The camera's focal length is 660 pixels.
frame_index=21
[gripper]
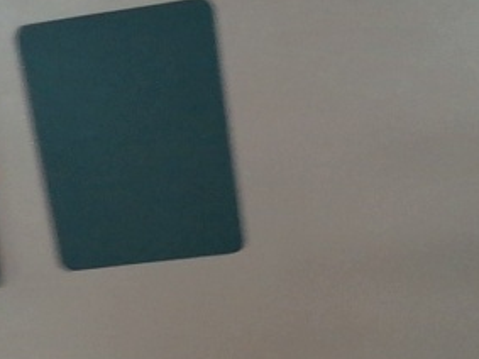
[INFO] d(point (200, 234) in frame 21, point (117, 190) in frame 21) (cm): 7.9
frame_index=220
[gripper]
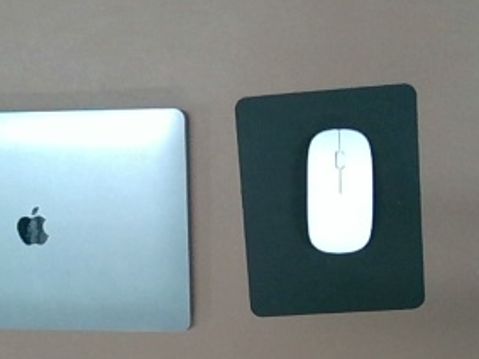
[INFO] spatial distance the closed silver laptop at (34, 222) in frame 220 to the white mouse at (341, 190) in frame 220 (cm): 29.3
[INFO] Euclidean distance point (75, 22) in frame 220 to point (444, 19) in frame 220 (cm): 33.5
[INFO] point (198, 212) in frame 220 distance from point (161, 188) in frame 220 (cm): 4.2
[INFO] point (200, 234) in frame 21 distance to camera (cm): 55.5
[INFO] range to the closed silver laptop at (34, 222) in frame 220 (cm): 62.8
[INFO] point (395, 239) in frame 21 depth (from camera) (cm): 55.0
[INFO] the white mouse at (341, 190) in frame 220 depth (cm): 59.3
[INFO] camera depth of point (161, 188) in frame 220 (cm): 61.5
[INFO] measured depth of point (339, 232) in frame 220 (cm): 60.0
